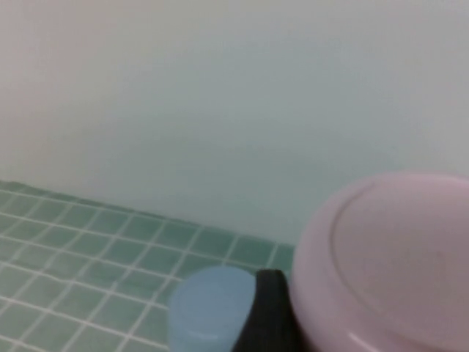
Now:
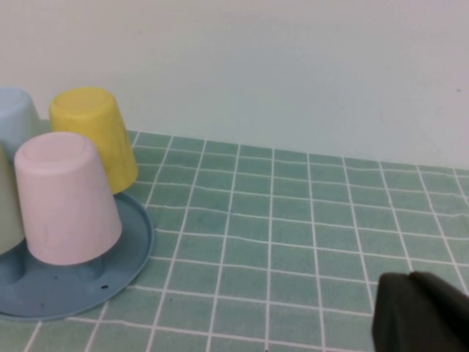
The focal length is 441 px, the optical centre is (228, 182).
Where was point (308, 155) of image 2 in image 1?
out of view
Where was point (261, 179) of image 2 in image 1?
out of view
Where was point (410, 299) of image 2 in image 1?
on the gripper
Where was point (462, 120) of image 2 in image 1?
out of view
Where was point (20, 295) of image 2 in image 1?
out of view
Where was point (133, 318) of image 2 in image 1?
out of view
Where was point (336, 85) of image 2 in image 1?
out of view
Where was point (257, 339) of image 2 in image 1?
out of view
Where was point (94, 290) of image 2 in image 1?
out of view
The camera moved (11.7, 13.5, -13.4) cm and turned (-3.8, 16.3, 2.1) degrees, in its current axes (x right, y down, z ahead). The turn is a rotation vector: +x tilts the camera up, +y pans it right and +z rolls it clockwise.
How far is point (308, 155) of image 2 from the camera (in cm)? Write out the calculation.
Match in image 1: out of view, so can't triangulate
Estimated depth ≈ 57.3 cm
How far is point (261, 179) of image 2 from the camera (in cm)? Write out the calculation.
Match in image 1: out of view, so can't triangulate
Estimated depth ≈ 52.7 cm
